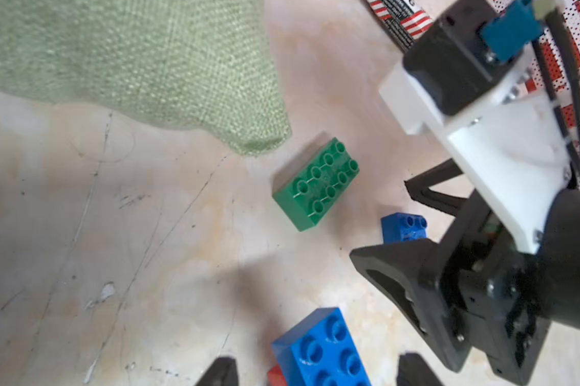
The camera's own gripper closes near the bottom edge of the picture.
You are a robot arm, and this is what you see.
Input: how far ahead of the gripper tips is the small blue lego at (404, 226) along its axis
No need to be exact.
Output: 0.17 metres
Input: How far apart are the fingertips and the green brick? No need to be exact.
Output: 0.14 metres
Input: The small blue lego at (404, 226), left of the hand or right of it?
Output: right
